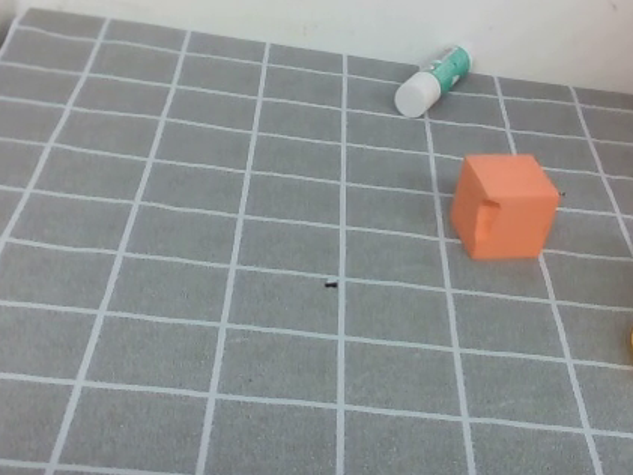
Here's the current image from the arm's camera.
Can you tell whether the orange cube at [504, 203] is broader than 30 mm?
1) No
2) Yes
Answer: 2)
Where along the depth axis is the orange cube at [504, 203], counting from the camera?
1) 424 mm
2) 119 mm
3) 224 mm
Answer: 1)
